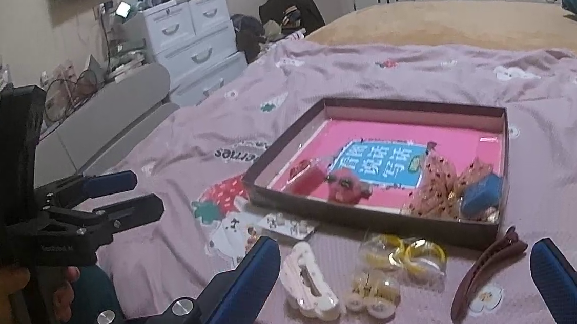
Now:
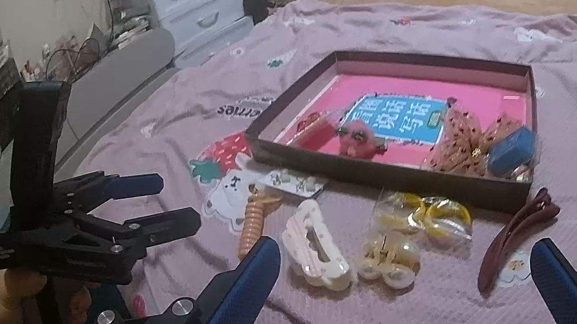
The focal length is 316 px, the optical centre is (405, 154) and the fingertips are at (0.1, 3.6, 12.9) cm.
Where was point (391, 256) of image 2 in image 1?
[374, 290]
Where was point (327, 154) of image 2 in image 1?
[317, 201]
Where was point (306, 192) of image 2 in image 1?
[299, 235]
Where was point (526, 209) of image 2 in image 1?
[495, 246]
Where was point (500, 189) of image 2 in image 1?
[471, 229]
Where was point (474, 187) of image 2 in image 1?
[448, 229]
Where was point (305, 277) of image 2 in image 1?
[300, 310]
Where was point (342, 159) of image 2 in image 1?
[330, 205]
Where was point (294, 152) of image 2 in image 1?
[288, 198]
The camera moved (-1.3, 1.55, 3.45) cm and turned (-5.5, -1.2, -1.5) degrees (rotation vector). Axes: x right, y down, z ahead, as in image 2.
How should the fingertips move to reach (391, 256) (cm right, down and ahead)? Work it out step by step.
Same point in image 1: (374, 290)
Lens distortion: too large to triangulate
Depth by eye ≈ 21.7 cm
Right of the camera ≈ -1.0 cm
Down from the camera ≈ 7.2 cm
Offset = (right, down, depth) − fingertips = (-1.0, 7.2, 21.7) − (0.1, 3.6, 12.9) = (-1.1, 3.6, 8.8) cm
Between the fingers? no
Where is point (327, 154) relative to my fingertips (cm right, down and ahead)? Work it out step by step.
Same point in image 1: (317, 201)
Lens distortion: too large to triangulate
Depth by eye ≈ 28.6 cm
Right of the camera = (x − centre x) × depth / focal length = (327 − 405) × 28.6 / 316 = -7.1 cm
Down from the camera = (y − centre y) × depth / focal length = (154 − 154) × 28.6 / 316 = 0.0 cm
Offset = (right, down, depth) − fingertips = (-7.1, 0.0, 28.6) − (0.1, 3.6, 12.9) = (-7.2, -3.6, 15.7) cm
Between the fingers? no
